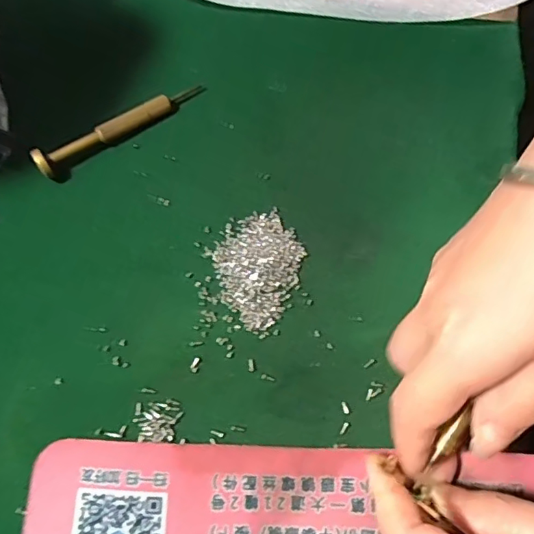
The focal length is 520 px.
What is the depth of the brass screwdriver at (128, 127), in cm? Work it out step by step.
Opposite edges: (31, 161), (205, 88)
Physical size parallel to the image plane ≈ 9.7 cm
Apparent size = √((205 − 31)² + (161 − 88)²) = 189 px
Depth = focal length × physical size / apparent size = 520 × 9.7 / 189 = 26.7 cm
